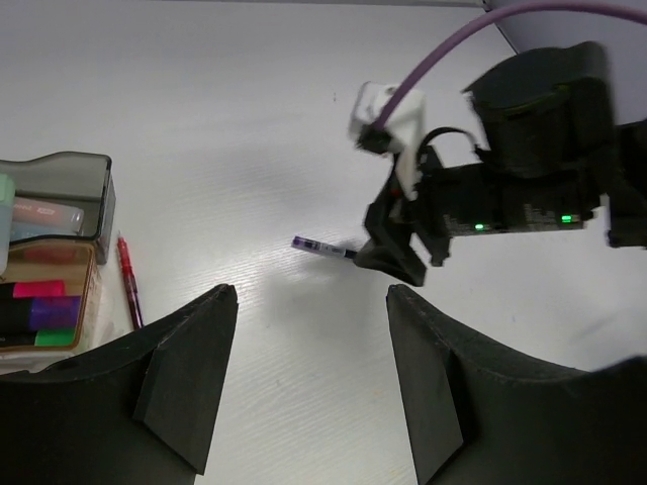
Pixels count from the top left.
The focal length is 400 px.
**Question:** Estimate the camera's range to pixel (42, 178). Measure in meters.
**Answer:** 0.339 metres.

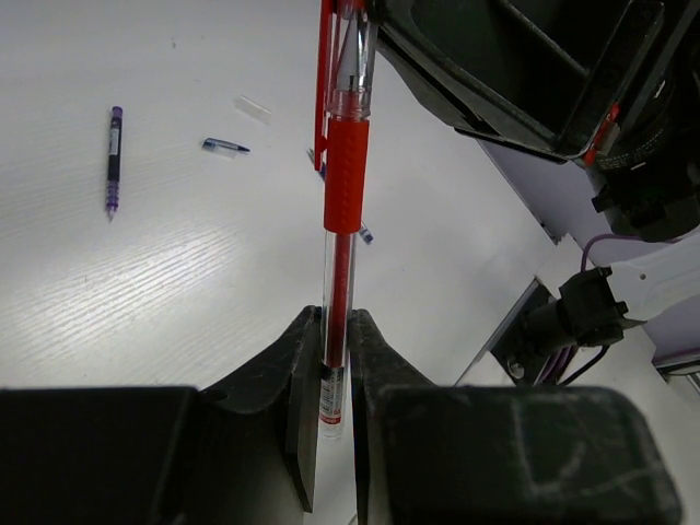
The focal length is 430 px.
**Question:** Estimate the camera's range to pixel (203, 263). Measure in meters.
**Answer:** 0.390 metres.

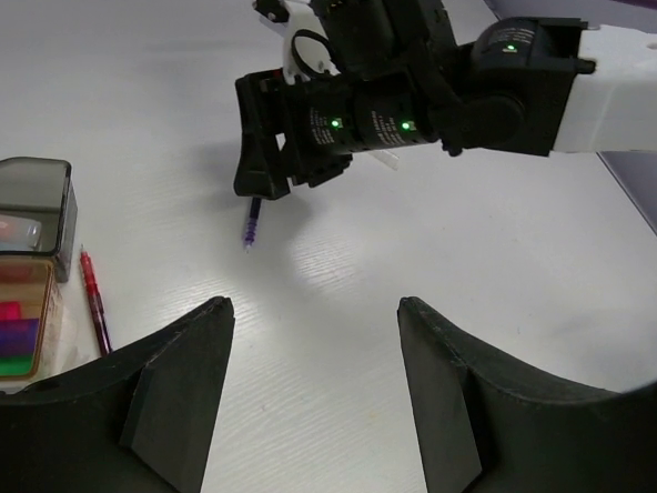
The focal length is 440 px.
**Question:** Estimate the camera's range to pixel (236, 436). Measure in meters.
**Answer:** 0.344 metres.

